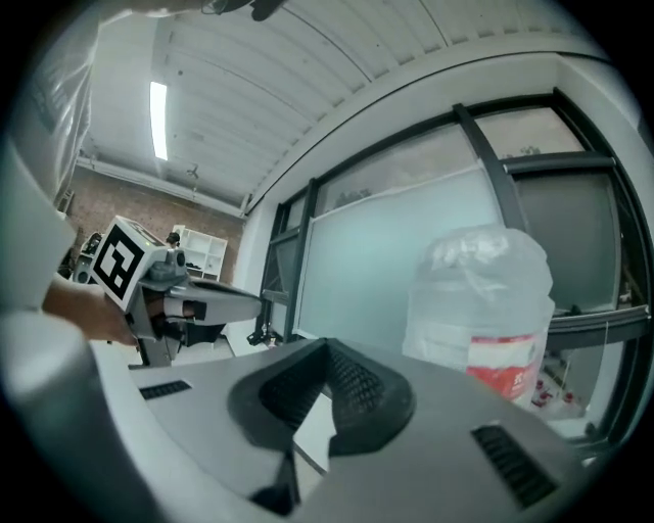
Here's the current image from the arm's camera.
Input: I wonder if the point at (x=296, y=277) is further away from the camera than the point at (x=252, y=204).
Output: no
Input: Is the point at (x=401, y=168) farther from the camera than the point at (x=459, y=359), or is it the other way around? Use a full sentence.
Output: Between the point at (x=401, y=168) and the point at (x=459, y=359), the one lying at greater depth is the point at (x=401, y=168).
Input: I'm wondering how far the point at (x=296, y=277) is from the point at (x=401, y=168). Use a full sentence.
Output: The distance of the point at (x=401, y=168) from the point at (x=296, y=277) is about 1.38 metres.
Input: Between the point at (x=390, y=167) and the point at (x=316, y=234), what's closest to the camera? Use a full sentence.
Output: In the depth comparison of the point at (x=390, y=167) and the point at (x=316, y=234), the closer one is the point at (x=390, y=167).
Input: From the viewpoint of this shot, is the point at (x=254, y=152) under 1 metre away?
Output: no
Input: If you measured straight from the point at (x=390, y=167) to the point at (x=252, y=204) with a ruler, what would you get? Use a full sentence.
Output: Between the point at (x=390, y=167) and the point at (x=252, y=204), the distance is 2.53 metres.
